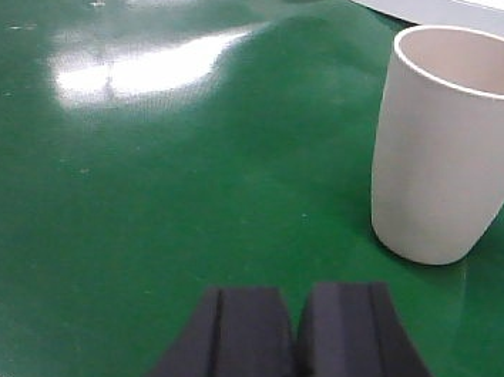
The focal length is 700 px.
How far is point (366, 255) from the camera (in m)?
0.354
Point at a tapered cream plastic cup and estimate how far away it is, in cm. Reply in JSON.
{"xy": [467, 141], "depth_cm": 29.8}
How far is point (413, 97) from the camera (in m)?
0.305
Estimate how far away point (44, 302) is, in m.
0.294
